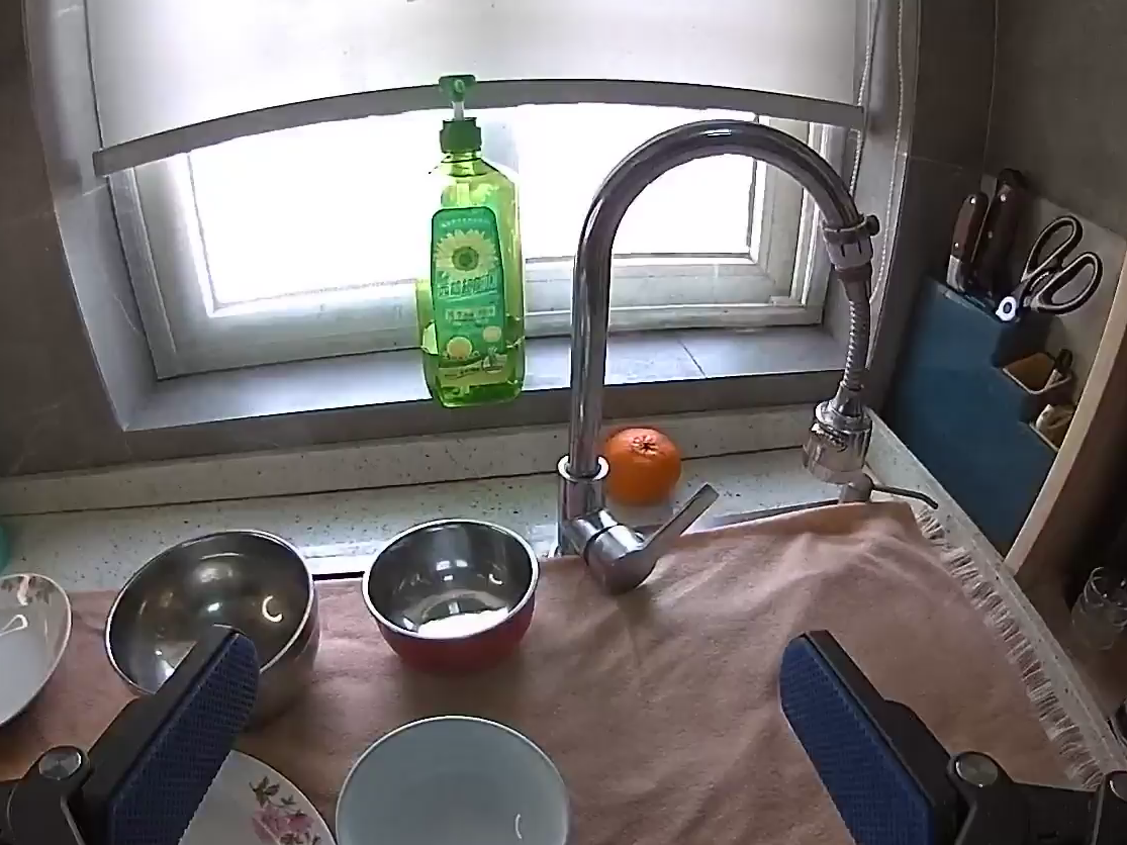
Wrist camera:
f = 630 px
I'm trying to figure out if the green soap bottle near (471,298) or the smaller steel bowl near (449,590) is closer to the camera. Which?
The smaller steel bowl
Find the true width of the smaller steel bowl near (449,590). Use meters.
0.111 meters
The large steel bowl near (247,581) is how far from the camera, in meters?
0.386 meters
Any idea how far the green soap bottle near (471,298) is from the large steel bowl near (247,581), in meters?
0.281 meters
